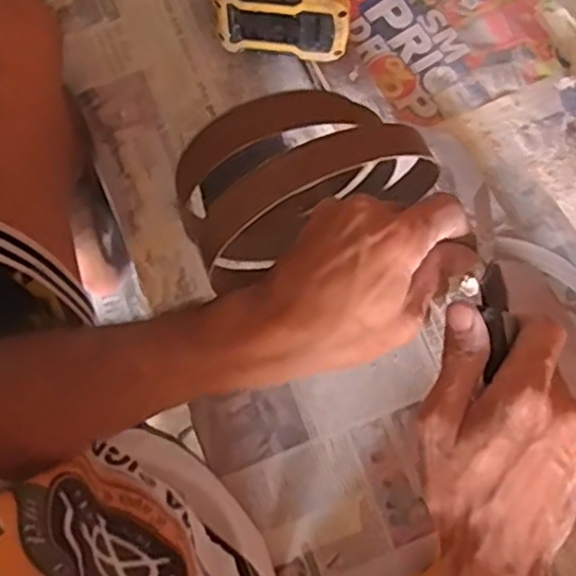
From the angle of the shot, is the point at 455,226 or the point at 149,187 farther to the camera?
the point at 149,187

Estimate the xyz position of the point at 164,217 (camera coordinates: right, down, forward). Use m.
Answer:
(-0.112, -0.065, 0.641)

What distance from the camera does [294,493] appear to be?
59.6 centimetres

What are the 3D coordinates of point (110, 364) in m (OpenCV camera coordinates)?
(-0.090, 0.038, 0.367)

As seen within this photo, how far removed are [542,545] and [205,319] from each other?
205mm

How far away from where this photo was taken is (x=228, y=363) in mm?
362

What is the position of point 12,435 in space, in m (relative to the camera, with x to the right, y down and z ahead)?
(-0.135, 0.071, 0.361)

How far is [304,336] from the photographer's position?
14.22 inches

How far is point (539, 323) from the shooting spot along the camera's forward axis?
0.387m

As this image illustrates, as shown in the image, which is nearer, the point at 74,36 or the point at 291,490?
the point at 291,490

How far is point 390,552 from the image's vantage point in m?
0.585

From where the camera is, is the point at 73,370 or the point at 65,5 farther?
the point at 65,5

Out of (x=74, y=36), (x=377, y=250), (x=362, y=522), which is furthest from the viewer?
(x=74, y=36)

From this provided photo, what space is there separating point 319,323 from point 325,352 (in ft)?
0.053

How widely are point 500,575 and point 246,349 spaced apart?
0.165m

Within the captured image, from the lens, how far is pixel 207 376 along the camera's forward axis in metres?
0.364

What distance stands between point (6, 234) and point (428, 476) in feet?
1.003

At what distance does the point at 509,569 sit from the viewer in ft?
1.187

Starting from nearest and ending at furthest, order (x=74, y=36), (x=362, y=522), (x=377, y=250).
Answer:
(x=377, y=250), (x=362, y=522), (x=74, y=36)

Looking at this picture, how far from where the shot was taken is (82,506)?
364 mm

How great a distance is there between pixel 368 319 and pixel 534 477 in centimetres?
11.4

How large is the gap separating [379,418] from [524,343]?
0.788 ft

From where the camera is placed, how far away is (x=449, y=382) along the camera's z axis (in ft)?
1.238
